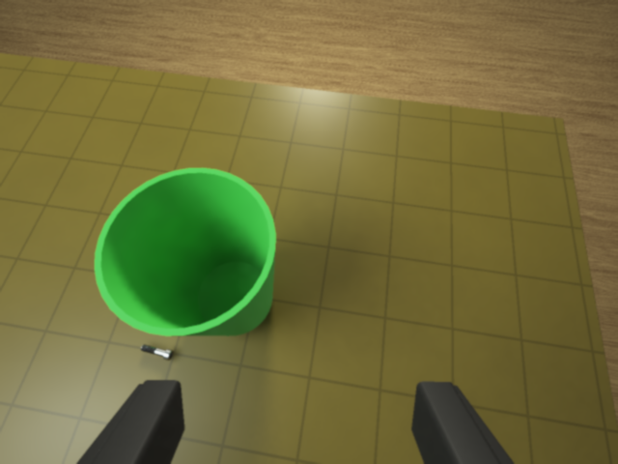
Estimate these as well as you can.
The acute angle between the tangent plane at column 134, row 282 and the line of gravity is 7 deg.
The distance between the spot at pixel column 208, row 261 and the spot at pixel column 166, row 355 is 7cm.
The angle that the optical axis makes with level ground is 66 deg.
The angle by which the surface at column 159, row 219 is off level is 83 deg.
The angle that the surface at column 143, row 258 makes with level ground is 83 deg.
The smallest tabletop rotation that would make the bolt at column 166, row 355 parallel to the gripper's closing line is 14 deg.
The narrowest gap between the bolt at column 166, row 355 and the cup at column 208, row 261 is 3cm.
